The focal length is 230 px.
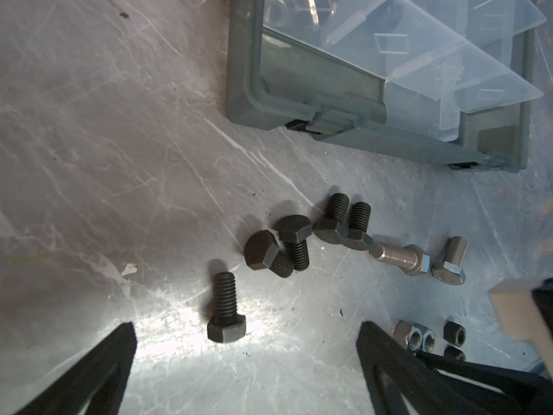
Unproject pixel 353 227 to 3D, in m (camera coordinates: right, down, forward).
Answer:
(0.058, 0.014, 0.193)

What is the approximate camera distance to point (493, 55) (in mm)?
216

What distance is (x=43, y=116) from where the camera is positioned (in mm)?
96

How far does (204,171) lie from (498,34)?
0.859ft

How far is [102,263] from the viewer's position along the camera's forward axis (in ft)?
0.365

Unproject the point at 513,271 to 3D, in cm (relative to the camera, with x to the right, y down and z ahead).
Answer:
(34.1, 8.7, 38.8)

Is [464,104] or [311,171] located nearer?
[311,171]

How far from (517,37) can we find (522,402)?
0.301m

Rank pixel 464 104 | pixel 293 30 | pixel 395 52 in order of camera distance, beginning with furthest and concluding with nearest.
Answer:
pixel 464 104 → pixel 395 52 → pixel 293 30

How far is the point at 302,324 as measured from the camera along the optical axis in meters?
0.184

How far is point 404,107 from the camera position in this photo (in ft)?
0.655

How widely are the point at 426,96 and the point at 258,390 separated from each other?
23.3 cm

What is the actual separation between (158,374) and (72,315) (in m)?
0.057

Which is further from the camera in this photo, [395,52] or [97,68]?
[395,52]

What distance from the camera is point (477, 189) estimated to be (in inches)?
12.66

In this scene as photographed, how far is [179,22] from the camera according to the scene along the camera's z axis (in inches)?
4.94

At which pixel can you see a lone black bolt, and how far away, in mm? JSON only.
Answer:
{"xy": [225, 310], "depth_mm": 134}

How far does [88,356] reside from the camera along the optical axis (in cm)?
6.7
